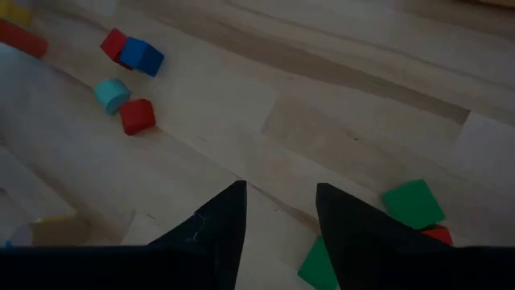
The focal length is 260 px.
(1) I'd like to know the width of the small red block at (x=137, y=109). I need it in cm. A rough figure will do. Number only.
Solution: 3
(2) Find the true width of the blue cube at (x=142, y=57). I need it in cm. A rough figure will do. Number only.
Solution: 3
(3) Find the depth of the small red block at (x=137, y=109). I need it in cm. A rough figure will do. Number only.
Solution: 29
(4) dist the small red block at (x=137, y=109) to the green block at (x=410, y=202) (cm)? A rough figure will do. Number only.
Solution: 28
